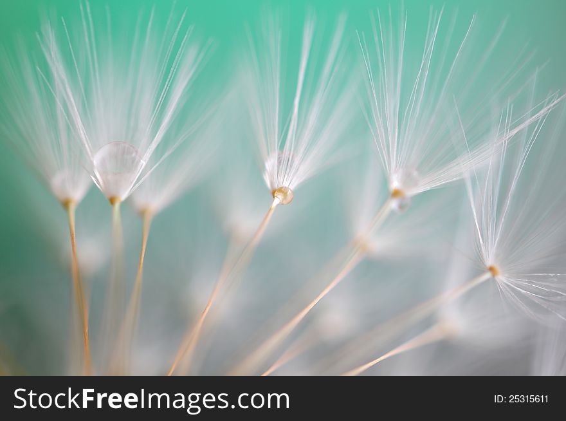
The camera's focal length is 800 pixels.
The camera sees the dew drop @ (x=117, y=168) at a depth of 24 millimeters.
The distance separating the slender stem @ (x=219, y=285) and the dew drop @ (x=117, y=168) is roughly 6 millimeters.
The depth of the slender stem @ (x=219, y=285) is 28 millimeters.
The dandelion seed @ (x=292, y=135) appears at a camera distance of 28 millimeters.
